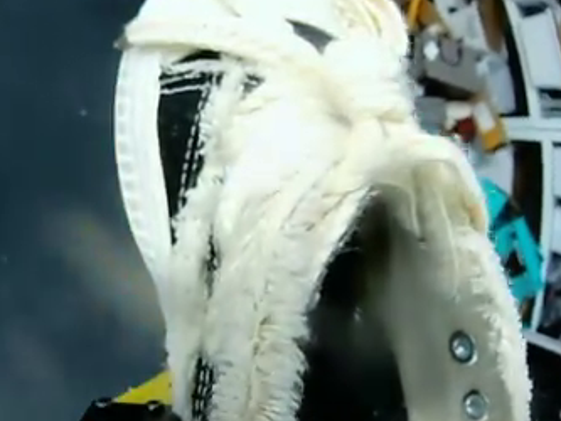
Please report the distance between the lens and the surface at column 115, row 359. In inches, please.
approx. 14.7 in
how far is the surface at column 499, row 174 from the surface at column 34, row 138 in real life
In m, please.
approx. 2.033 m
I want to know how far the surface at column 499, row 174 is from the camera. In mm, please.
approx. 1697 mm
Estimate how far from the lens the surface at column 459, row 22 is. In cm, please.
approx. 175.3 cm
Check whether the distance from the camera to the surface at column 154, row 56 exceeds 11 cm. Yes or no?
no
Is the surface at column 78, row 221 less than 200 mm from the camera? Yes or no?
no
